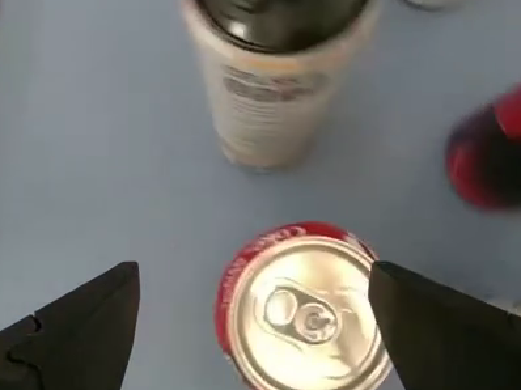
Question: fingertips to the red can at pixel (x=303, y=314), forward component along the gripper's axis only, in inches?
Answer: around 0.5 inches

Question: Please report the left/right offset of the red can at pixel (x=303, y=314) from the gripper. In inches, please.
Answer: 0.6 inches to the right

